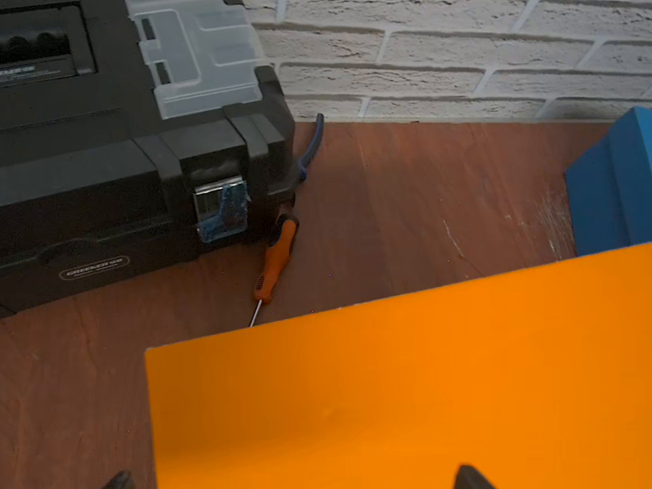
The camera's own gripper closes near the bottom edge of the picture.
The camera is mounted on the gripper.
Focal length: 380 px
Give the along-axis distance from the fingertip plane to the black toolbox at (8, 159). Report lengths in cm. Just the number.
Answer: 19.5
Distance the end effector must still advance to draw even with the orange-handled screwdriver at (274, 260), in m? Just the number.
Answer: 0.315
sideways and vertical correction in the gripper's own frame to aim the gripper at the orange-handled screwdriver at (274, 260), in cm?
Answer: left by 2.9, down by 10.5
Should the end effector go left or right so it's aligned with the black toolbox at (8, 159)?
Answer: left
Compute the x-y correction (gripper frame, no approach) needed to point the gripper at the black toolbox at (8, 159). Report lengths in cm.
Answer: left by 19.4, up by 2.8
